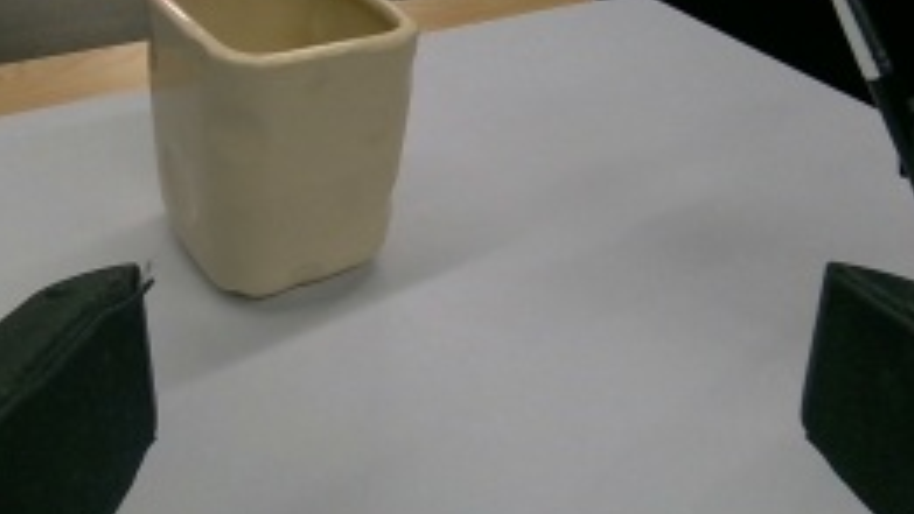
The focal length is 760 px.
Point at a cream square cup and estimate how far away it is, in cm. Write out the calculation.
Location: (320, 159)
Opposite edges: (155, 127), (404, 127)
Apparent span = 404 - 155 = 249 px
Actual span ≈ 9.4 cm
Depth = focal length × actual span / apparent span = 760 × 9.4 / 249 = 28.7 cm
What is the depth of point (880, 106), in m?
0.22
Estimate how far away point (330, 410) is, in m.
0.27
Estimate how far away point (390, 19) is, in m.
0.28
